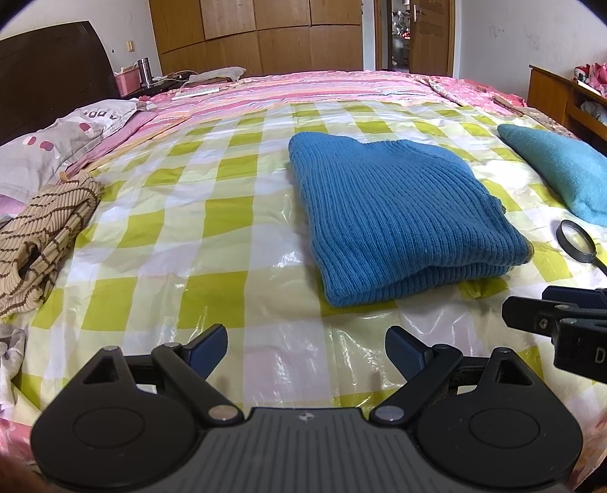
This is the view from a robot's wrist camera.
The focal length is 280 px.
- How far do you reckon point (x=315, y=255) is from point (x=219, y=49)?
[a] 5301 mm
[b] 3566 mm
[c] 2399 mm
[d] 7880 mm
- [c] 2399 mm
- Is point (x=220, y=103) or is point (x=527, y=146) the farther one from the camera?
[a] point (x=220, y=103)
[b] point (x=527, y=146)
- [a] point (x=220, y=103)
- Distance of point (x=315, y=255) from the lens?
[a] 433 mm
[b] 95 mm
[c] 203 mm
[d] 45 mm
- [c] 203 mm
